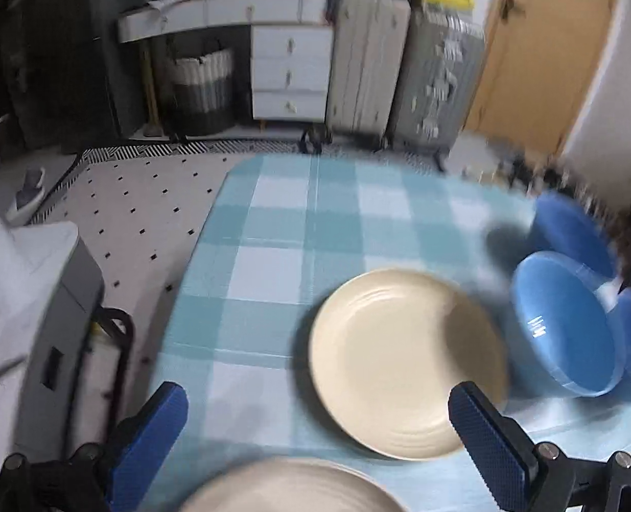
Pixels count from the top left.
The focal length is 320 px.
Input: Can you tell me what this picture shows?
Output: A robot gripper's two blue-padded fingers reach over a checked cloth holding cream plates and blue bowls, with suitcases, white drawers and a door in the room behind.
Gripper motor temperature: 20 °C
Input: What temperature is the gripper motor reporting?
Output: 20 °C
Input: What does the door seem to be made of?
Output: It looks like it is made of wood.
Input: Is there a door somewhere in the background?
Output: Yes, at the upper right.
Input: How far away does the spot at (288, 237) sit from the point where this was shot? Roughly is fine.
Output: about 0.38 m
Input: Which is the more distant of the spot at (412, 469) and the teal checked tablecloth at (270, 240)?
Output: the teal checked tablecloth at (270, 240)
